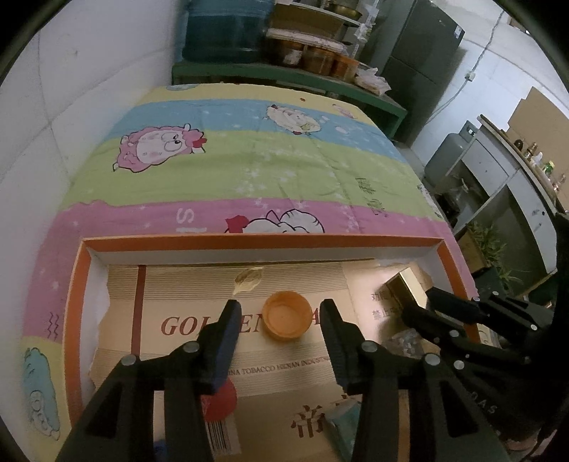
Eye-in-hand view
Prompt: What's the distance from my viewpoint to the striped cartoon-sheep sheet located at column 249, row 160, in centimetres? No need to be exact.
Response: 22 cm

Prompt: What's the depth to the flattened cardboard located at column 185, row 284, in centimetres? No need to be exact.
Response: 13 cm

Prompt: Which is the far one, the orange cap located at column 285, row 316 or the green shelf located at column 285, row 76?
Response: the green shelf

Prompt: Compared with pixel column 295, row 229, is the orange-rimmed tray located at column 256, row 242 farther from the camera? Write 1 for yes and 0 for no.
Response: 0

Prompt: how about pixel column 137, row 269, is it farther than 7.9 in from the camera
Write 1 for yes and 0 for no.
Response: 0

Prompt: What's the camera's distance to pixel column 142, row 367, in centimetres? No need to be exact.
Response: 6 cm

